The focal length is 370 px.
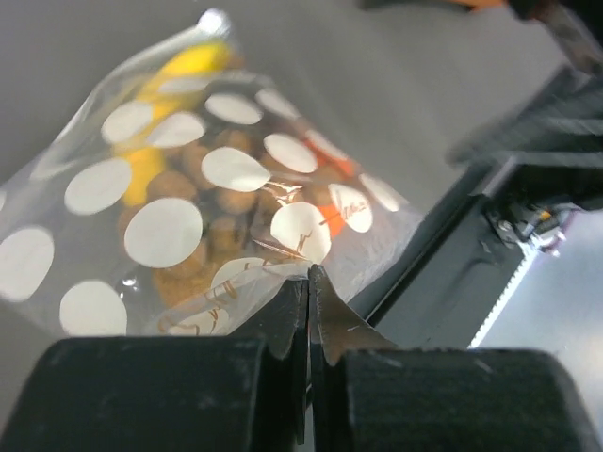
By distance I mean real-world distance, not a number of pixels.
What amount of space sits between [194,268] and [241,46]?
0.242 metres

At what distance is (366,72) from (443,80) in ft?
0.391

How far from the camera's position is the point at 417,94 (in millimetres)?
424

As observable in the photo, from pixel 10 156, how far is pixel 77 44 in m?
0.093

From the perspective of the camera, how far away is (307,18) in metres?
0.358

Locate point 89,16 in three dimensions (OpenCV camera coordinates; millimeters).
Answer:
(-159, -154, 267)

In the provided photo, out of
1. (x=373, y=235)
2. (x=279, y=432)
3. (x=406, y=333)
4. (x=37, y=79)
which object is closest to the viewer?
(x=279, y=432)

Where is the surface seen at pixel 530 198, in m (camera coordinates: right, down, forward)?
(0.297, -0.038, 0.483)

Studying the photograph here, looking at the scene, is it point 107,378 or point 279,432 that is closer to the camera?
point 107,378

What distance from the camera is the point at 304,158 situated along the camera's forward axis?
0.614ft

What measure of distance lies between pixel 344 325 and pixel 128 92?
24.1 cm

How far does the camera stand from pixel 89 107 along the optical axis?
0.257m

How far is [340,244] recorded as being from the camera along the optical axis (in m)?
0.166

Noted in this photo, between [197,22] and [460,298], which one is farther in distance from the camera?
[460,298]

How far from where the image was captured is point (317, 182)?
177mm

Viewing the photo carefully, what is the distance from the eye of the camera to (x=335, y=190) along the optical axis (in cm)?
17.9

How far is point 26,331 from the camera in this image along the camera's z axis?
0.240 meters

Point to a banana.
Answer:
(196, 61)
